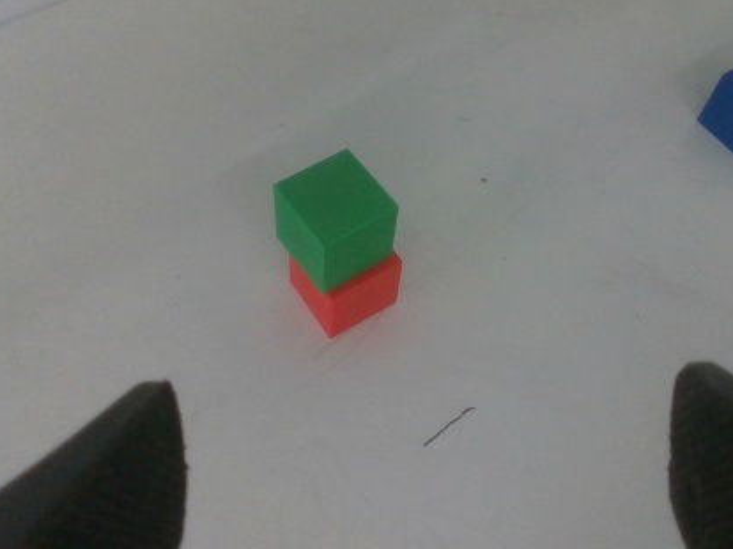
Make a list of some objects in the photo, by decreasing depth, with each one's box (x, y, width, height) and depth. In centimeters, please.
1. red cube: [289, 253, 113, 83]; 49.7 cm
2. green cube: [274, 149, 124, 143]; 44.0 cm

